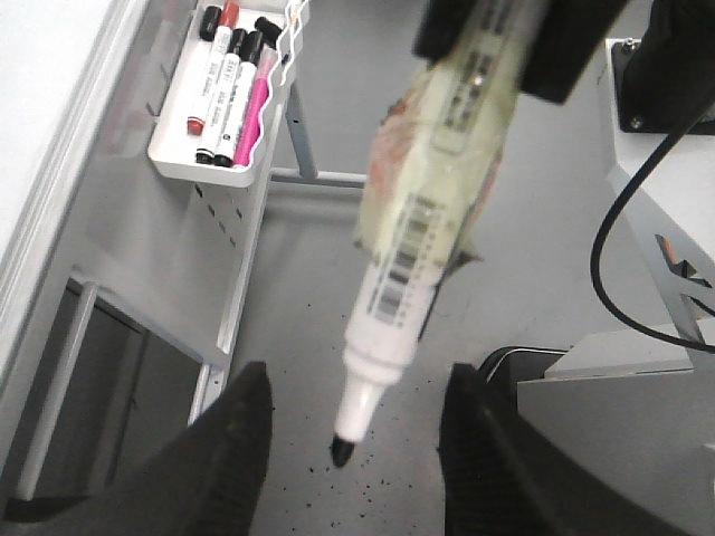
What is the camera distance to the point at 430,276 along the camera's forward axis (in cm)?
10.1

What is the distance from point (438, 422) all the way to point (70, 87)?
88.1cm

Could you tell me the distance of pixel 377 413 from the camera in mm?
1026

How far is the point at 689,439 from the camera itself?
50.7cm

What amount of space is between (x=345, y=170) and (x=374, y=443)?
58.9cm

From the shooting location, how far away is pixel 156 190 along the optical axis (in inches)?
18.11

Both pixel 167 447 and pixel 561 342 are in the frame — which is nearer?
pixel 167 447

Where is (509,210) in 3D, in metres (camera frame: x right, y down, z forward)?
(0.328, -0.076, 1.193)

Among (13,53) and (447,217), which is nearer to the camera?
(447,217)

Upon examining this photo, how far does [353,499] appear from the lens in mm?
967

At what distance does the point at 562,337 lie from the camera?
106.8cm

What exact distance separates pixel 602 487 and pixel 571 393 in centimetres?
69.0

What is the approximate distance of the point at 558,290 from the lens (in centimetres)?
110.9

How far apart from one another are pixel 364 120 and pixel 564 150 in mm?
462

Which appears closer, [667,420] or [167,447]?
[167,447]

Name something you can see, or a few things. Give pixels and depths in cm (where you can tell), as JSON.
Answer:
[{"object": "marker", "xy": [430, 222], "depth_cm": 9.8}, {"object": "black cable", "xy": [597, 259]}]

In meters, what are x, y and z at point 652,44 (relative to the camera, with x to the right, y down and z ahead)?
(0.187, -0.128, 0.353)

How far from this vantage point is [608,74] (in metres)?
0.405
